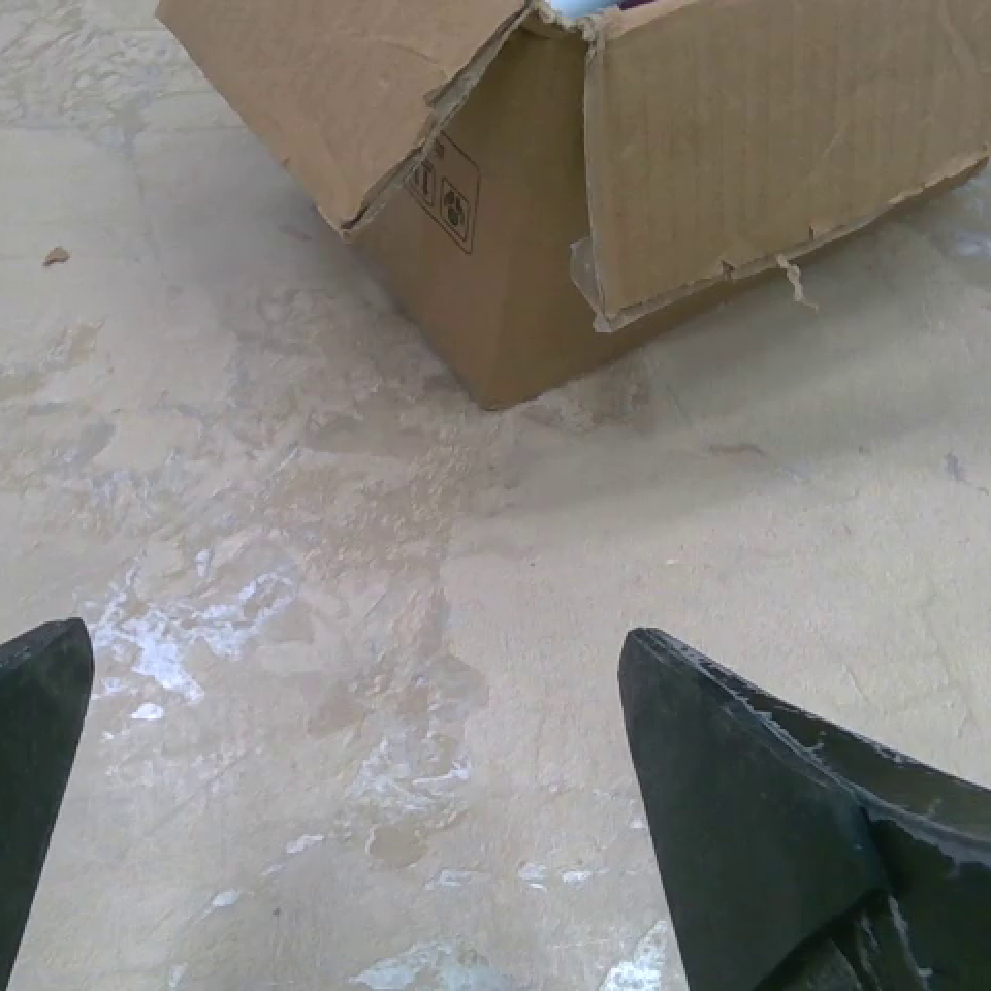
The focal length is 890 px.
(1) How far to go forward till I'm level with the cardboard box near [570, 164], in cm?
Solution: 11.4 centimetres.
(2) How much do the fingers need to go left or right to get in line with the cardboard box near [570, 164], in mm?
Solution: Right 47 millimetres.
